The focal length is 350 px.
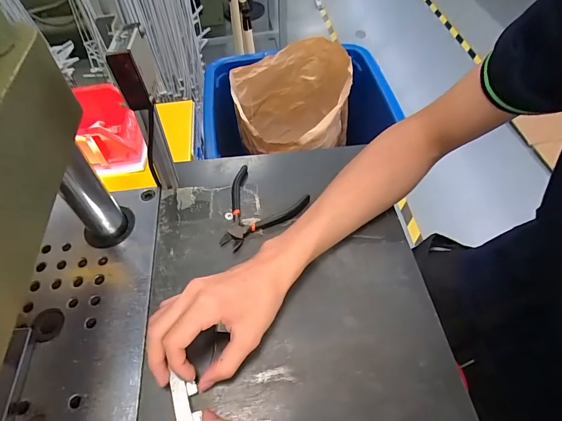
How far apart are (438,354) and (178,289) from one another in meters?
0.27

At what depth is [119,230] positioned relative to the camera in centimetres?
41.8

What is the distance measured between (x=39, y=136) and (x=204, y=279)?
0.661 ft

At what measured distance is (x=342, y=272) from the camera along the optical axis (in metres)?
0.40

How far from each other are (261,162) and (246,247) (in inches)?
5.63

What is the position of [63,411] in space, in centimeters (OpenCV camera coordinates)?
(-20.0, 18.6, 30.4)

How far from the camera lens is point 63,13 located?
2.17 metres

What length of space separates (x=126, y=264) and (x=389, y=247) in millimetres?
310

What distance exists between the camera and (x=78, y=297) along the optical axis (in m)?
0.37

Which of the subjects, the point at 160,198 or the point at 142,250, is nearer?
the point at 142,250

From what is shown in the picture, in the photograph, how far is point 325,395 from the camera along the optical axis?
321 mm

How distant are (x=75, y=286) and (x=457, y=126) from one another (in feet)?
1.51

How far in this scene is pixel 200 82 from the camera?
1496 mm

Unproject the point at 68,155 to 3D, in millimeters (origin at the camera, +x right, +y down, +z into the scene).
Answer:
(-211, -54, 330)

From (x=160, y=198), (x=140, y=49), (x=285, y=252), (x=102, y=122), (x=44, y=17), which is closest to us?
(x=285, y=252)

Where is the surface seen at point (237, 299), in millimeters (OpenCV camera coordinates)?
(-40, 81, 311)

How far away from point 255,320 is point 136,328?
13.1cm

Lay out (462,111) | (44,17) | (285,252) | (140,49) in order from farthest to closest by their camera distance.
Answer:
(44,17) → (140,49) → (462,111) → (285,252)

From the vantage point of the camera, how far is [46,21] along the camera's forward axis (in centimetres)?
206.1

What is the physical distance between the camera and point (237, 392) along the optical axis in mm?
319

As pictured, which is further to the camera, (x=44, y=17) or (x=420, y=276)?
(x=44, y=17)

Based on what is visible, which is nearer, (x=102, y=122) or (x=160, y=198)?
(x=160, y=198)

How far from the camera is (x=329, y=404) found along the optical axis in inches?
12.49
